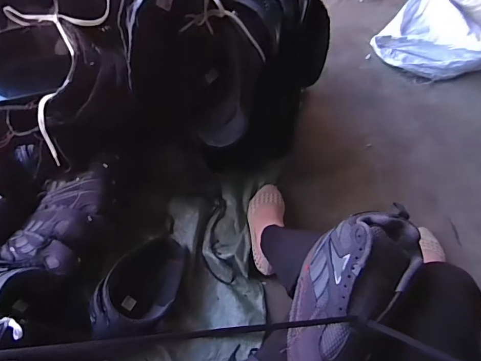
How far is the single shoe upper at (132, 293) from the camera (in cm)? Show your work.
Edge pixels: (175, 239), (93, 338)
Physical size ≈ 29.2 cm
Size in the image = sqrt((175 - 93)^2 + (338 - 239)^2) = 129 px
Focal length ≈ 360 px
Distance from the camera = focal length * physical size / size in the image = 360 * 29.2 / 129 = 81.5 cm
